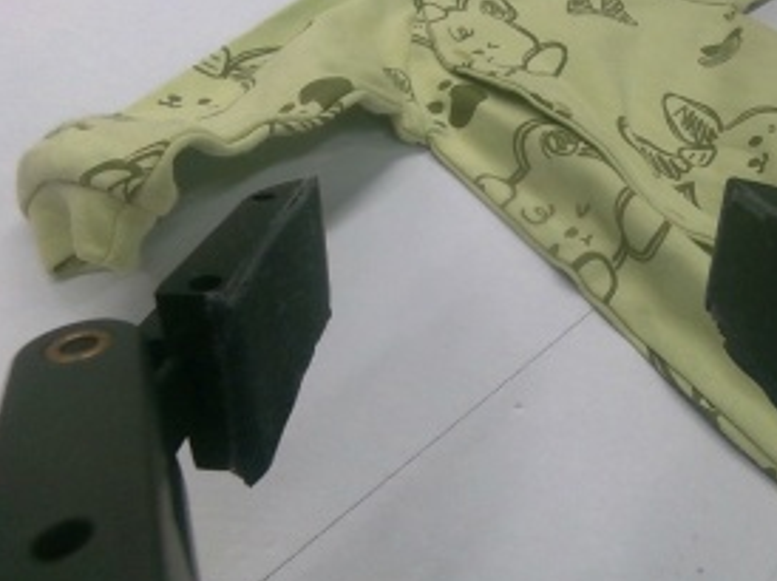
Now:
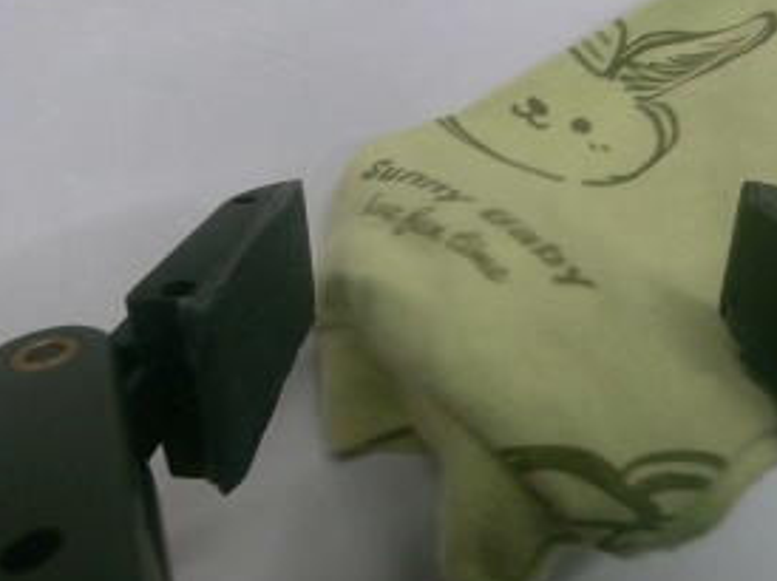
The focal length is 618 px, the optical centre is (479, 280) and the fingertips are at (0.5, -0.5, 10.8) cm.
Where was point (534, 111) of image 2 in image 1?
[173, 100]
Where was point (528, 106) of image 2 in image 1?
[169, 98]
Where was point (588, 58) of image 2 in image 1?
[206, 69]
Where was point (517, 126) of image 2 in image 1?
[162, 108]
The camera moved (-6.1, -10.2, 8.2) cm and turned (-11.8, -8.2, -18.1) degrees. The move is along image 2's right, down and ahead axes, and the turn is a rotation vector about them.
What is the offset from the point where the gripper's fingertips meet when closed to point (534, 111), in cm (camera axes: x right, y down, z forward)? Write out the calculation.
Same point in image 1: (173, 100)
Lens distortion: small
With the camera's turn undone = (173, 100) rotated by (11.8, 8.2, 18.1) degrees = (344, -113)
Disparity in y = -113 - 111 = -224 px
Pixels from centre = -113 - 280 = -393 px
Depth = (focal length · move down - pixels from centre · move ahead) / disparity = (618 · (-10.2) - (-393) · 8.2) / (-224) = (-6303.6 - (-3222.6)) / (-224) = -3081 / (-224) = 13.8 cm
Right of the camera = (x - centre x) · depth / focal length = (534 - 479) · 13.8 / 618 = 1.2 cm
Down from the camera = (y - centre y) · depth / focal length = (111 - 280) · 13.8 / 618 = -3.8 cm
Offset = (right, down, depth) - fingertips = (1.2, -3.8, 13.8) - (0.5, -0.5, 10.8) = (0.7, -3.3, 3.0) cm
If I closed now, would that point be between the fingertips? no
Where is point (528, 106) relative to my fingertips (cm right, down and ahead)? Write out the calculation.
Same point in image 1: (169, 98)
Lens distortion: small
With the camera's turn undone = (169, 98) rotated by (11.8, 8.2, 18.1) degrees = (341, -116)
Disparity in y = -116 - 106 = -222 px
Pixels from centre = -116 - 280 = -396 px
Depth = (focal length · move down - pixels from centre · move ahead) / disparity = (618 · (-10.2) - (-396) · 8.2) / (-222) = (-6303.6 - (-3247.2)) / (-222) = -3056.4 / (-222) = 13.8 cm
Right of the camera = (x - centre x) · depth / focal length = (528 - 479) · 13.8 / 618 = 1.1 cm
Down from the camera = (y - centre y) · depth / focal length = (106 - 280) · 13.8 / 618 = -3.9 cm
Offset = (right, down, depth) - fingertips = (1.1, -3.9, 13.8) - (0.5, -0.5, 10.8) = (0.6, -3.4, 3.0) cm
If I closed now, would that point be between the fingertips? no
